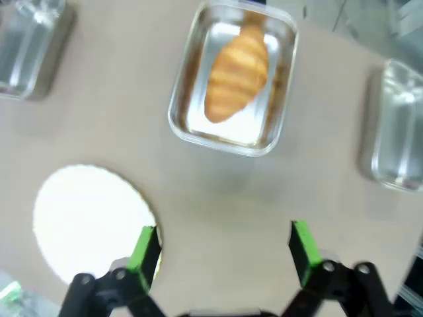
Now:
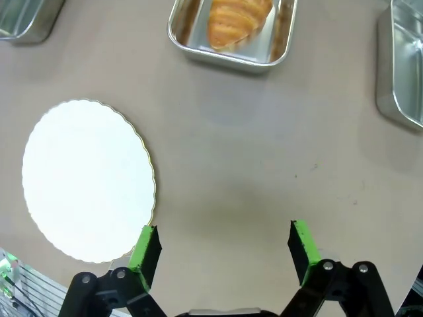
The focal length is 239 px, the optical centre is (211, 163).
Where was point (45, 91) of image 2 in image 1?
[49, 151]
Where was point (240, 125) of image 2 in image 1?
[233, 194]
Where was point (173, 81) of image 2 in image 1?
[172, 154]
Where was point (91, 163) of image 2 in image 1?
[101, 224]
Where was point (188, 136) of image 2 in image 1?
[187, 204]
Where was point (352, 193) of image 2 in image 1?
[331, 246]
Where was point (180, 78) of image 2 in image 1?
[178, 151]
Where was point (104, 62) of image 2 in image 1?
[105, 129]
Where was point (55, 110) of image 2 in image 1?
[62, 174]
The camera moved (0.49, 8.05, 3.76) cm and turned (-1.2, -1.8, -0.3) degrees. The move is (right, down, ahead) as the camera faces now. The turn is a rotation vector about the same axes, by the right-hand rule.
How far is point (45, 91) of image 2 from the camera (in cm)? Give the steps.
In image 1: (49, 151)
Lens distortion: too large to triangulate
Depth by eye ≈ 28.6 cm
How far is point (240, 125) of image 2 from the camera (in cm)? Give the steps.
In image 1: (233, 194)
Lens distortion: small
Corrected for the turn = (233, 194) rotated by (1.2, 1.8, 0.3) degrees = (240, 189)
Parallax in y = 189 - 125 = 64 px
Pixels from centre = 189 - 163 = 26 px
Depth = (focal length · move down - pixels from centre · move ahead) / parallax = (239 · 8.05 - 26 · 3.76) / 64 = (1923.95 - 97.76) / 64 = 1826.19 / 64 = 28.5 cm
